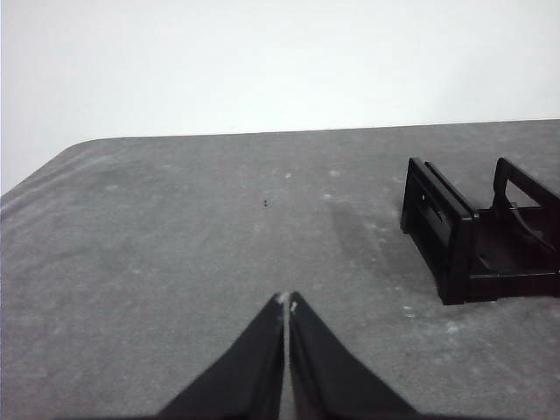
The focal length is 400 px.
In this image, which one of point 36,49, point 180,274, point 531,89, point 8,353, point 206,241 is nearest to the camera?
point 8,353

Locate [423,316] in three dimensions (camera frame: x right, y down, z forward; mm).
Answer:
(105, 81, 306)

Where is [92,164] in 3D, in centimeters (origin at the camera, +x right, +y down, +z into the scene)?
(-30.1, -7.2, 61.8)

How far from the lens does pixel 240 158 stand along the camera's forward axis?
614 millimetres

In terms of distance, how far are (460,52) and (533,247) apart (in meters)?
0.457

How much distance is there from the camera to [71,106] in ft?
2.334

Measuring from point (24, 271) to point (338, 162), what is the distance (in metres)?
0.407

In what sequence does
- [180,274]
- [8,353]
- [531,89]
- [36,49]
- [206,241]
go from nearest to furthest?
[8,353]
[180,274]
[206,241]
[36,49]
[531,89]

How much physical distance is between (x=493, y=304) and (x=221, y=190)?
334 mm

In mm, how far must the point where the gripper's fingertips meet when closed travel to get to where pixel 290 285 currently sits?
223

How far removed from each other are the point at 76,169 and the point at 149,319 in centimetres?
38.5

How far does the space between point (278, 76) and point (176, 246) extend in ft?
1.346

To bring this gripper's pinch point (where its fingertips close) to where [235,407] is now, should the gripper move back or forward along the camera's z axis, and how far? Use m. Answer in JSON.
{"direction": "back", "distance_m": 0.054}

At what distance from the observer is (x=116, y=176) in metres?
0.571

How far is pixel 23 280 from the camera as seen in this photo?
14.30 inches

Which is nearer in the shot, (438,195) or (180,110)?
(438,195)

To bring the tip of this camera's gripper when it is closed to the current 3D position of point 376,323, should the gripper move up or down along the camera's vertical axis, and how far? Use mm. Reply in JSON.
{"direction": "down", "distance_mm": 56}

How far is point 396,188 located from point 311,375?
0.448 m

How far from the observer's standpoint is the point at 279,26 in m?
0.660

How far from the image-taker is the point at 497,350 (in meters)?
0.276

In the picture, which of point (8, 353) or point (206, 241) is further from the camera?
point (206, 241)

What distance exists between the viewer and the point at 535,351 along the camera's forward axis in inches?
10.77

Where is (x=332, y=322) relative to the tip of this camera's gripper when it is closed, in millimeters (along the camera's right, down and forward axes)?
(34, 56, 181)

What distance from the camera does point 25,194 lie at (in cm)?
52.6

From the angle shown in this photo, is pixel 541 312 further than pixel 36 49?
No

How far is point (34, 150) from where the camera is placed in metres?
0.743

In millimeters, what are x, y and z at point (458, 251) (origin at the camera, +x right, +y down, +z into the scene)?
(127, 30, 293)
